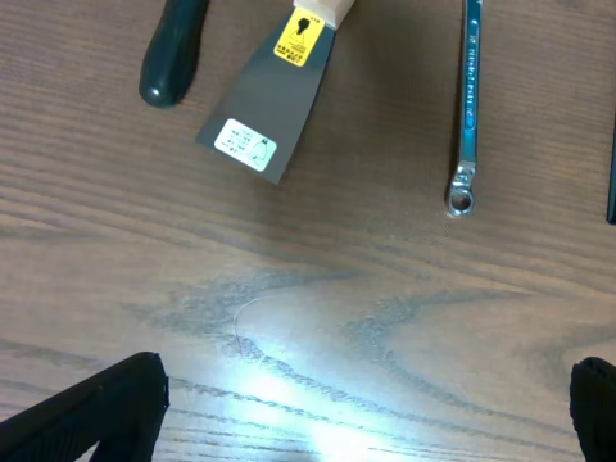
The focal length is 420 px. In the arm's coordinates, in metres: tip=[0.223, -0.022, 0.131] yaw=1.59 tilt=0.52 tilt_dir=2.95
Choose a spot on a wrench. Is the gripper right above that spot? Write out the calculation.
Wrench: at (460, 196)
Where the gripper would land: (338, 303)
Error right in the image ≈ 0.069 m
Error up in the image ≈ 0.062 m
Image right, in the arm's axes = (cos(yaw), sin(yaw)) = (cos(1.59), sin(1.59)) = (-0.019, 1.000)
Image up, in the arm's axes = (-sin(yaw), cos(yaw)) = (-1.000, -0.019)
Move = error right × image right + error up × image up = 0.069 × (-0.019, 1.000) + 0.062 × (-1.000, -0.019) = (-0.063, 0.068) m
New position = tip + move = (0.223, -0.022) + (-0.063, 0.068) = (0.160, 0.046) m
Distance to move = √((-0.063)² + 0.068²) = 0.093 m
Lined up (within 0.02 m)? 0.093 ≥ 0.02, so no
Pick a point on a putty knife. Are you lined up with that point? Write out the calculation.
Putty knife: at (254, 126)
Where the gripper would land: (338, 303)
Error right in the image ≈ -0.047 m
Error up in the image ≈ 0.097 m
Image right, in the arm's axes = (cos(yaw), sin(yaw)) = (cos(1.59), sin(1.59)) = (-0.019, 1.000)
Image up, in the arm's axes = (-sin(yaw), cos(yaw)) = (-1.000, -0.019)
Move = error right × image right + error up × image up = -0.047 × (-0.019, 1.000) + 0.097 × (-1.000, -0.019) = (-0.096, -0.049) m
New position = tip + move = (0.223, -0.022) + (-0.096, -0.049) = (0.127, -0.071) m
Distance to move = √((-0.096)² + (-0.049)²) = 0.108 m
Lined up (within 0.02 m)? 0.108 ≥ 0.02, so no
